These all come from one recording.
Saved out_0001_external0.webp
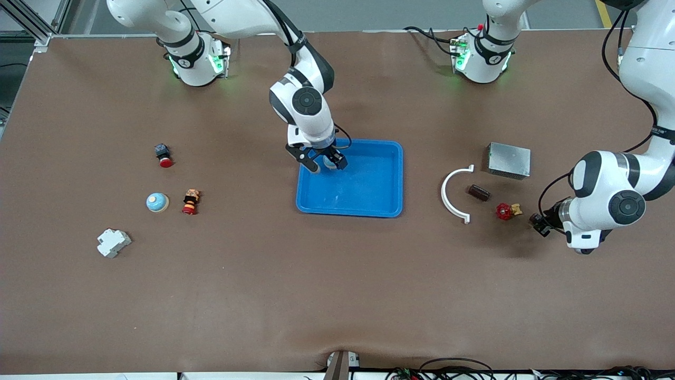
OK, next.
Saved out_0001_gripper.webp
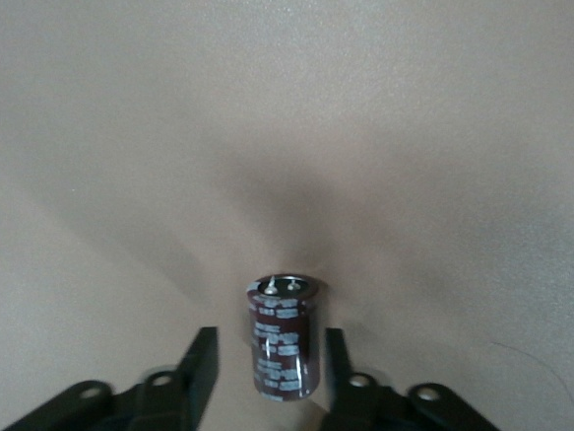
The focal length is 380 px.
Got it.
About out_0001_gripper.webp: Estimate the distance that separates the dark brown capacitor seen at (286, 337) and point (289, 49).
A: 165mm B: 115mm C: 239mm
B

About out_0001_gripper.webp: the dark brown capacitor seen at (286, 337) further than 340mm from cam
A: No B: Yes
A

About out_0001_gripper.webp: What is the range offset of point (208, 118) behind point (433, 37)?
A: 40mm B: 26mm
B

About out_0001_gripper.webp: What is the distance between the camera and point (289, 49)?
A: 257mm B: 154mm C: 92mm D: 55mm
B

